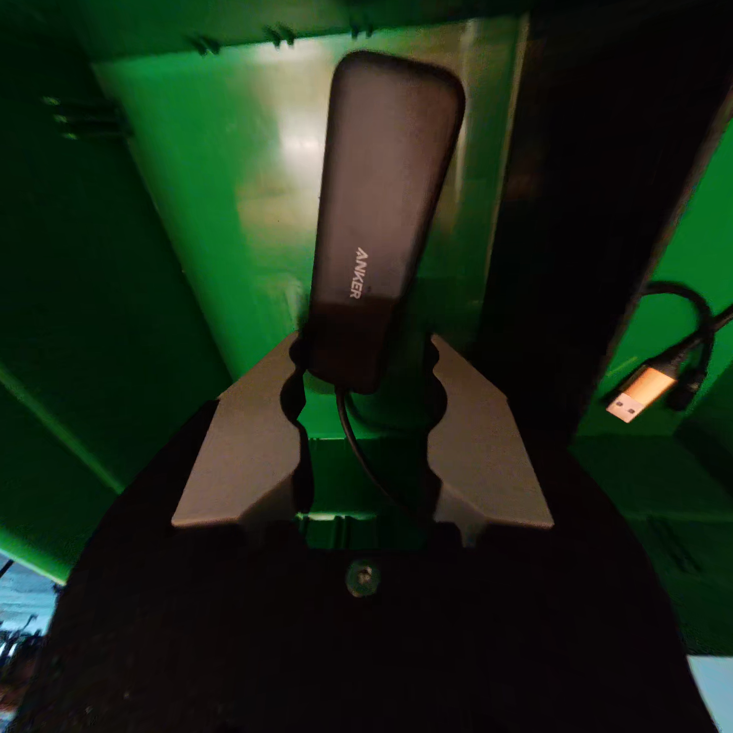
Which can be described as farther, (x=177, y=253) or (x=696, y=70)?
(x=177, y=253)

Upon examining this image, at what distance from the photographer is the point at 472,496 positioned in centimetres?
6.6

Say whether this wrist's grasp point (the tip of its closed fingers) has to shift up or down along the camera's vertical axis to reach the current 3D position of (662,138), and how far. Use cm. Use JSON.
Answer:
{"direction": "up", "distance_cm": 2.1}

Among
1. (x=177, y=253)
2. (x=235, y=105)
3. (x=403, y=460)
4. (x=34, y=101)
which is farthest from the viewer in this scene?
(x=403, y=460)

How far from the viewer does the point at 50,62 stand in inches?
3.31

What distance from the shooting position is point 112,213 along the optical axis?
4.07 inches

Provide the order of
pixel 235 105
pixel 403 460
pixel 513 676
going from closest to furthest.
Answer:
pixel 513 676 < pixel 235 105 < pixel 403 460

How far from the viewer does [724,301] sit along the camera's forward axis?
136 mm

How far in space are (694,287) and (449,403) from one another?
5.16 inches

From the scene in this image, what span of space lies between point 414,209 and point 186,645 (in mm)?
117

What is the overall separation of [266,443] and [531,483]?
0.06 metres

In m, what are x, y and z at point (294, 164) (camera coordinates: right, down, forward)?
(-0.026, -0.073, 0.111)

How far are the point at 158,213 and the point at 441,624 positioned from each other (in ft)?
0.51

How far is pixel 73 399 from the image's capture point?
0.09 metres

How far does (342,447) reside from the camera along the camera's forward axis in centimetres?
19.9

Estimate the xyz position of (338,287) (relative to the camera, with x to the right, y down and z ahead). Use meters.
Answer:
(-0.011, -0.031, 0.123)

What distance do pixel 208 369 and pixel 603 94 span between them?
168 millimetres

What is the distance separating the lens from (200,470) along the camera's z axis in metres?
0.07

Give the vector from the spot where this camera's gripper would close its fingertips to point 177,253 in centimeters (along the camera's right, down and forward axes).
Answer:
(-8.1, -3.4, -2.1)

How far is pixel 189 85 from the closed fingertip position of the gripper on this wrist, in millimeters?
109

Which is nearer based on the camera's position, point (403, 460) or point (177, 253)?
point (177, 253)

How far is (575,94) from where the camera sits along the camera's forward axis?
69 millimetres

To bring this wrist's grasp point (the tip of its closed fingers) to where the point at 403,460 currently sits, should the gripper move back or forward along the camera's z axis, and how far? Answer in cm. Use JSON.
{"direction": "forward", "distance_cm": 3.6}

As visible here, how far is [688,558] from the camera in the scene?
0.467 feet

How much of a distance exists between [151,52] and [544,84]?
0.375 feet

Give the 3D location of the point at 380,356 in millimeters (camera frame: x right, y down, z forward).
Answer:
(6, -4, 138)

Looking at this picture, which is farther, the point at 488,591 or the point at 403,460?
the point at 403,460
